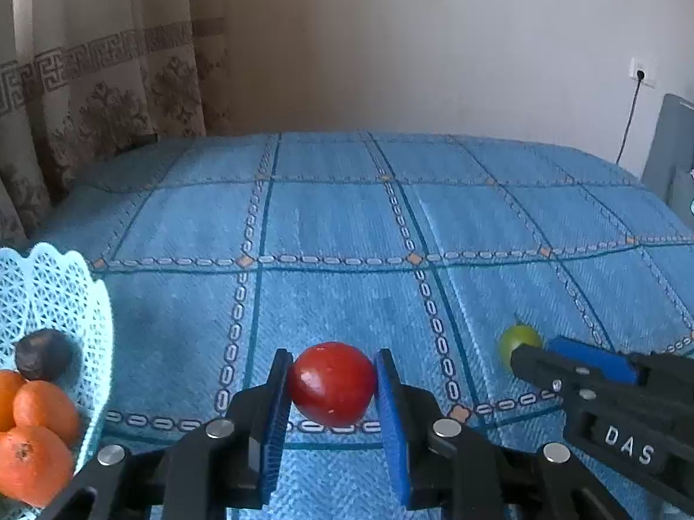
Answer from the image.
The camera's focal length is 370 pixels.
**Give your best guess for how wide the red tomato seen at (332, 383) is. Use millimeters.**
Around 26 mm, I'd say.

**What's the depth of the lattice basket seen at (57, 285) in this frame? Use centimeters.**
Depth: 18.9 cm.

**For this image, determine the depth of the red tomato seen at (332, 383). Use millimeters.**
About 104 mm.

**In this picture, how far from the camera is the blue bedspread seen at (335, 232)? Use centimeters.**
About 29.2 cm.

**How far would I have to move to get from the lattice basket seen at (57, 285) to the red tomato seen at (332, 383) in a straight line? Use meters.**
My estimate is 0.200 m.

